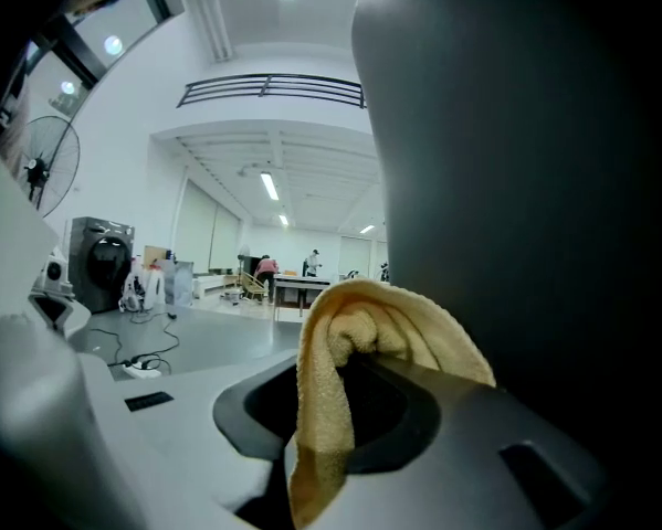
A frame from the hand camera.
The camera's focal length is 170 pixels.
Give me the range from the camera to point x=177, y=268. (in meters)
2.205 meters.

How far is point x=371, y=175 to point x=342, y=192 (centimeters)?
108.4 centimeters.

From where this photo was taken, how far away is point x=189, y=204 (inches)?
126.1 inches.

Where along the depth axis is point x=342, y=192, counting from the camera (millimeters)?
4096 millimeters.

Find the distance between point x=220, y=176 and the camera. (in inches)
134.1 inches.

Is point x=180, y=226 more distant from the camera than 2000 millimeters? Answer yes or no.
Yes.

